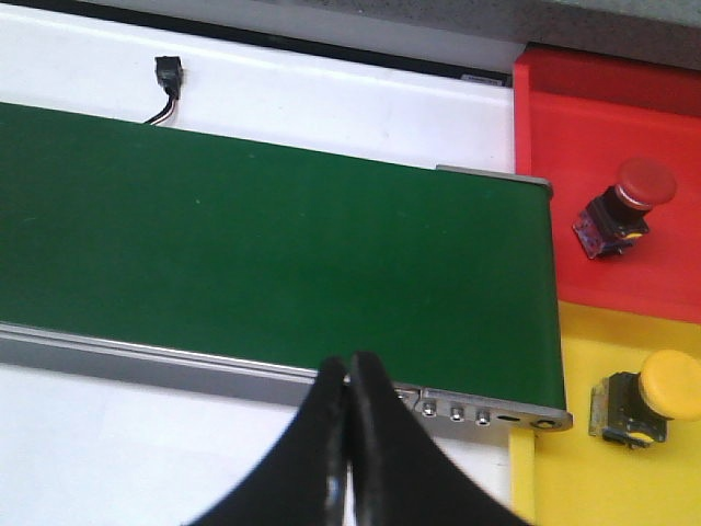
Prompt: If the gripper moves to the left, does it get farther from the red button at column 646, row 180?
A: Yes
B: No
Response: A: Yes

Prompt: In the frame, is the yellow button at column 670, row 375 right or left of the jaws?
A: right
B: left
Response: A: right

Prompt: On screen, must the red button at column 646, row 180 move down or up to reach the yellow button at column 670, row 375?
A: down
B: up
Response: A: down

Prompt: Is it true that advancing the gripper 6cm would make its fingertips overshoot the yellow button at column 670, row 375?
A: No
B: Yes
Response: A: No

